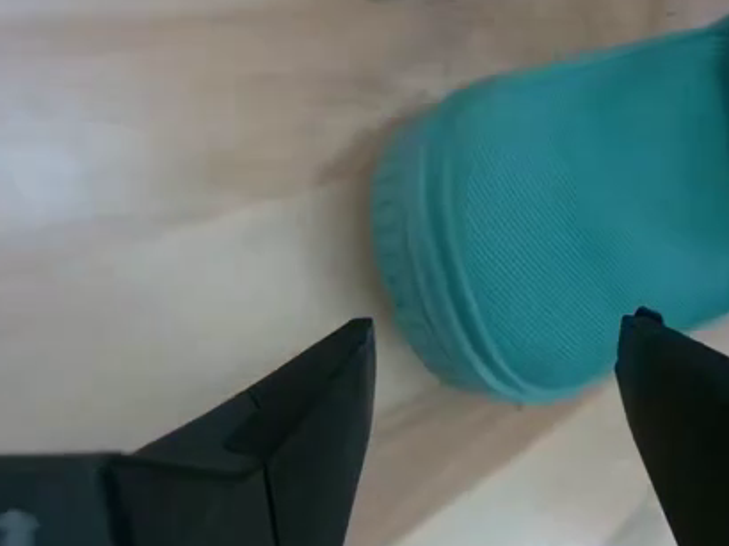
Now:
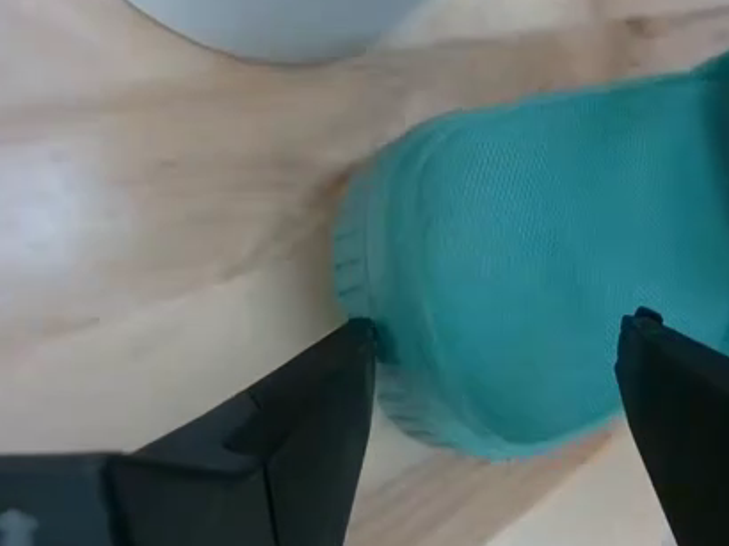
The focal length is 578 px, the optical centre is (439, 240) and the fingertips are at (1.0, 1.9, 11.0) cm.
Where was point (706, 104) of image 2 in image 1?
[723, 59]
